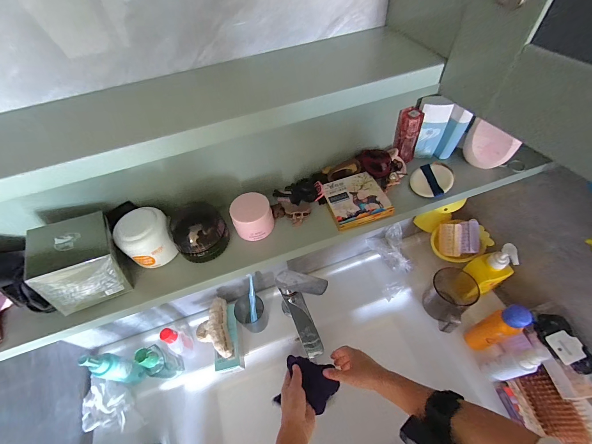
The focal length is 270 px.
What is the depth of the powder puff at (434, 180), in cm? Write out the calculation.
Opposite edges: (409, 180), (454, 180)
Physical span ≈ 6.3 cm
Apparent span = 454 - 409 = 45 px
Depth = focal length · physical span / apparent span = 270 · 6.3 / 45 = 37.8 cm
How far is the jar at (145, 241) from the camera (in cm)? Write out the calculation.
Opposite edges: (136, 208), (156, 268)
Physical span ≈ 7.5 cm
Apparent span = √((156 - 136)² + (268 - 208)²) = 63 px
Depth = focal length · physical span / apparent span = 270 · 7.5 / 63 = 32.1 cm
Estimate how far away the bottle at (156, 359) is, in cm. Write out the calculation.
Opposite edges: (135, 352), (181, 373)
Physical span ≈ 9.6 cm
Apparent span = √((181 - 135)² + (373 - 352)²) = 51 px
Depth = focal length · physical span / apparent span = 270 · 9.6 / 51 = 50.8 cm
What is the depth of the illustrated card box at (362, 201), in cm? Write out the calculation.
Opposite edges: (330, 210), (385, 193)
Physical span ≈ 7.9 cm
Apparent span = √((385 - 330)² + (210 - 193)²) = 58 px
Depth = focal length · physical span / apparent span = 270 · 7.9 / 58 = 36.8 cm
